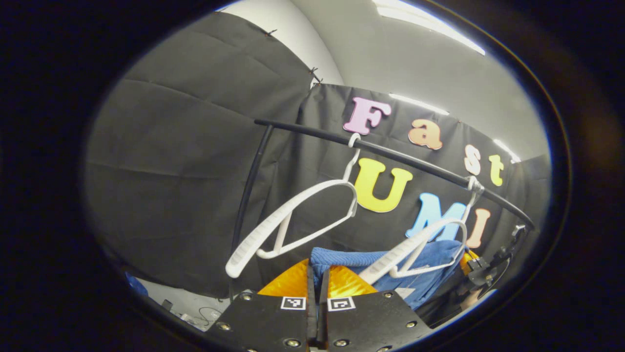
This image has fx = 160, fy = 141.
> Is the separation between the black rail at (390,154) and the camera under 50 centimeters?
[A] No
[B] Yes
B
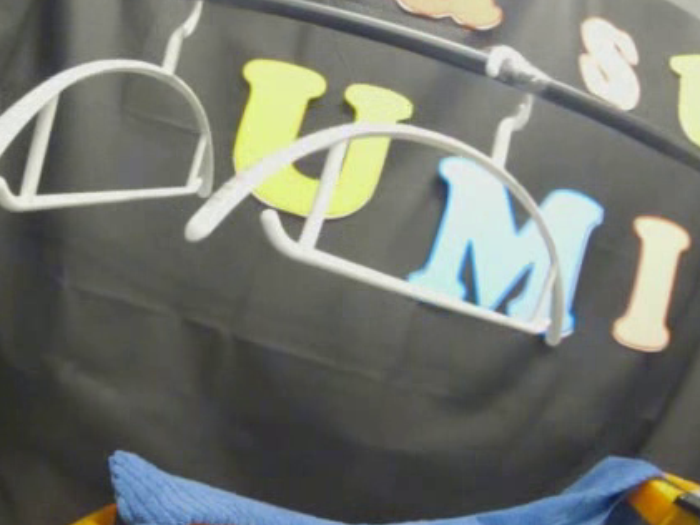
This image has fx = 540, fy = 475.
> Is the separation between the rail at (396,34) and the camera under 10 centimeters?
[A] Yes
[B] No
B
